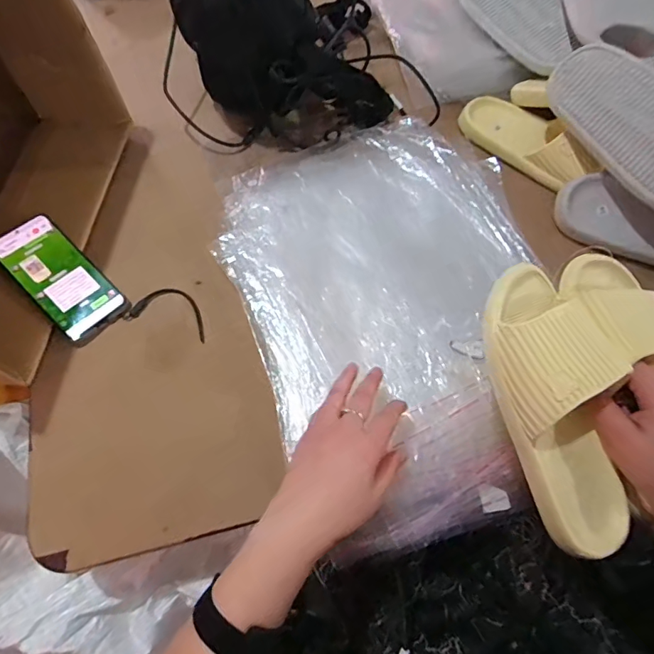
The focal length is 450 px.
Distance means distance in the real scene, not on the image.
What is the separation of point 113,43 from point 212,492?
2.509 ft

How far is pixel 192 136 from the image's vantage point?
670 millimetres

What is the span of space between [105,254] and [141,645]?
0.453 m

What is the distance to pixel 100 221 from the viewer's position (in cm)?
58.3

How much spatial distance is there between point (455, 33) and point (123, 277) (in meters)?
0.695

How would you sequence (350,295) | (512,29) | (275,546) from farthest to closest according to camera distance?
(512,29), (350,295), (275,546)

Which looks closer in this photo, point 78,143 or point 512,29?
point 78,143

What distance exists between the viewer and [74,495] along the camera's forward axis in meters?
0.447

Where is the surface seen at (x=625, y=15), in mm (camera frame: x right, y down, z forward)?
(509, -530, 775)

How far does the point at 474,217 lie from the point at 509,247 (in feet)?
0.198

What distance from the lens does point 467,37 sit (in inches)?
30.85

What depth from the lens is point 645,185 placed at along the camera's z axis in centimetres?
55.5

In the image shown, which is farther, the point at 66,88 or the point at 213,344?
the point at 66,88

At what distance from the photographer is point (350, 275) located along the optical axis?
552 mm

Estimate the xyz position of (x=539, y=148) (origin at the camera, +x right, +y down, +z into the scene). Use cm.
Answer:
(30.5, -25.5, 65.1)

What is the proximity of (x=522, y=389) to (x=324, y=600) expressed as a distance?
1.079ft

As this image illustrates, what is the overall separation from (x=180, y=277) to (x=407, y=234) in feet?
0.960

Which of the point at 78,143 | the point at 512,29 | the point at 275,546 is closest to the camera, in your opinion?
the point at 275,546

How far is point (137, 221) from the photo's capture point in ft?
1.932

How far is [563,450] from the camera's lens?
1.327 ft

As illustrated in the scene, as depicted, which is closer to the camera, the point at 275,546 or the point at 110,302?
the point at 275,546

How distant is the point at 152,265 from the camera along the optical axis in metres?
0.564

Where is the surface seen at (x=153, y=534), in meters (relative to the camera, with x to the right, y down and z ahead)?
(-0.169, 0.202, 0.441)
